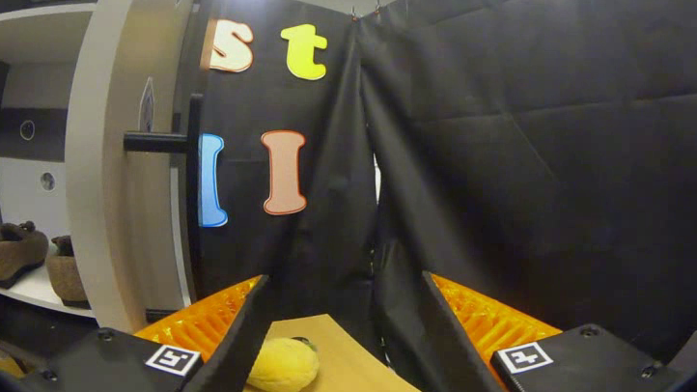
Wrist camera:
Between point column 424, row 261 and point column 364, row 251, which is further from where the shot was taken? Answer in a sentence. Comparing point column 424, row 261 and point column 364, row 251, the more distant object is point column 364, row 251.
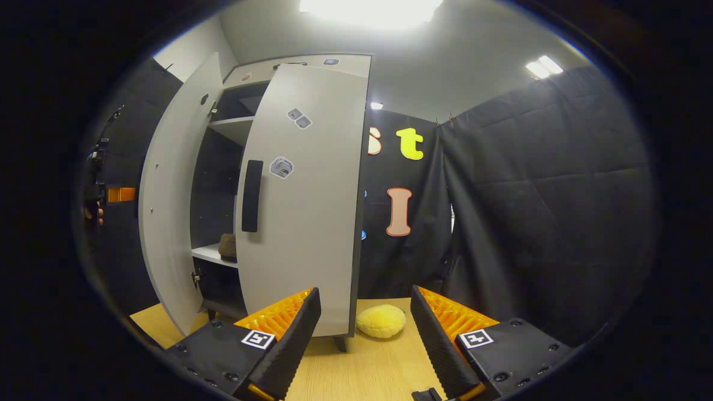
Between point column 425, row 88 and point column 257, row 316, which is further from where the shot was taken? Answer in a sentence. Comparing point column 425, row 88 and point column 257, row 316, the more distant object is point column 425, row 88.
